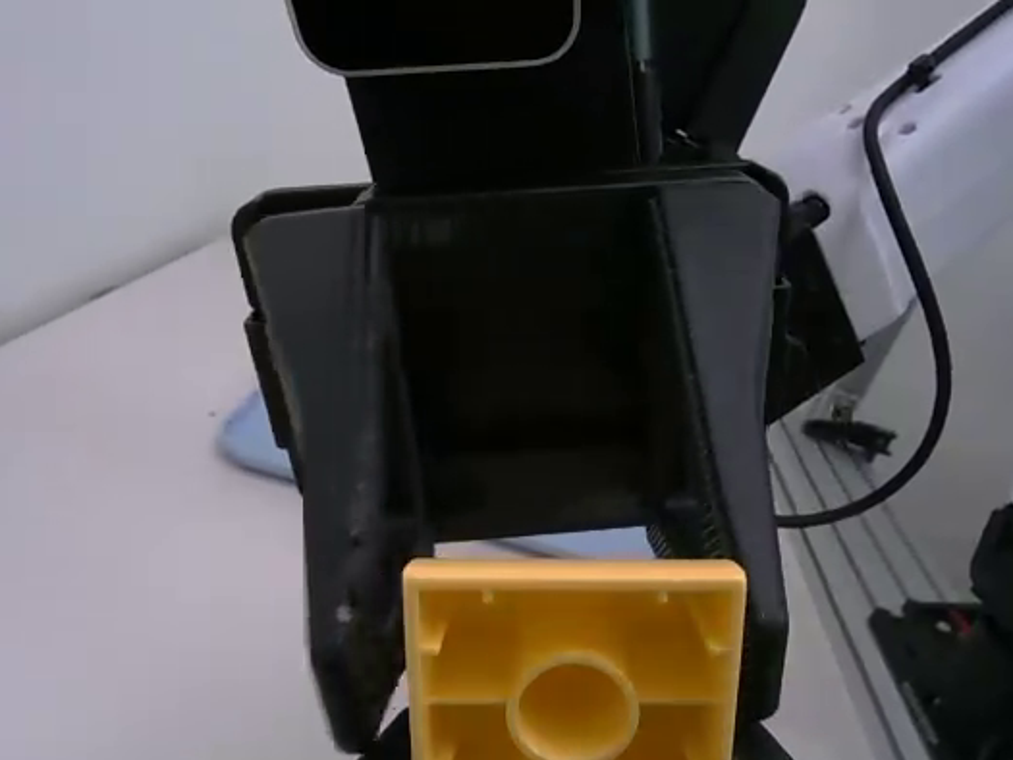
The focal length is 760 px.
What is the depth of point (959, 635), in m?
0.568
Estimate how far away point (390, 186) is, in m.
0.139
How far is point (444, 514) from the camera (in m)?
0.152
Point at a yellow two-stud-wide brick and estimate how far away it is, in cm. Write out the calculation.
Location: (574, 685)
Endpoints: (413, 742), (730, 742)
Size in the image = 730 − 413 = 317 px
Real size ≈ 3.2 cm
Distance from the camera = focal length × real size ÷ size in the image = 760 × 3.2 ÷ 317 = 7.7 cm
